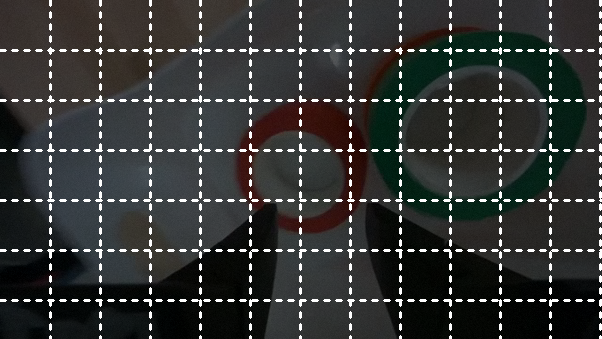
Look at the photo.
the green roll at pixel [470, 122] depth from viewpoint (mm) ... 138
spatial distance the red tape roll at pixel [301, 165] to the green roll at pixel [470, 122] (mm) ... 83
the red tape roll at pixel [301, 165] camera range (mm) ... 163
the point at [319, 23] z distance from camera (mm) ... 140
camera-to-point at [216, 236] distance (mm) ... 201
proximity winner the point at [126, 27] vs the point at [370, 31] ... point at [370, 31]
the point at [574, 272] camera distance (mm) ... 153
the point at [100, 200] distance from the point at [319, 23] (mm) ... 184
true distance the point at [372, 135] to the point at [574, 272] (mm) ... 142
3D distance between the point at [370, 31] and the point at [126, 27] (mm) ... 130
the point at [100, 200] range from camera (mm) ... 208
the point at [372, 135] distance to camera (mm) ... 99
